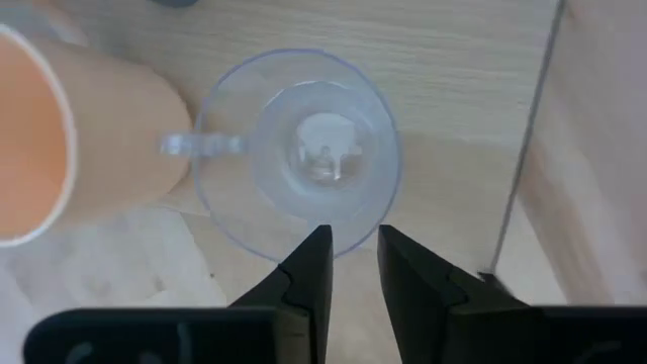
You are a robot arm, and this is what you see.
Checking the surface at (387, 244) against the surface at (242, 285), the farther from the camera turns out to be the surface at (242, 285).
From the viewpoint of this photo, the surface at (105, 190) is 13.6 cm away.
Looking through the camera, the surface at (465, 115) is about 17.1 cm away.
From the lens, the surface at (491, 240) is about 17.7 cm away.
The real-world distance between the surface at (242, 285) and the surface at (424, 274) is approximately 21.6 cm.
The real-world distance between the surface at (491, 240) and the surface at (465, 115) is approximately 6.9 cm.
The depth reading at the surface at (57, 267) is 28.7 cm.
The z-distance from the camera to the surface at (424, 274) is 7.0 cm.
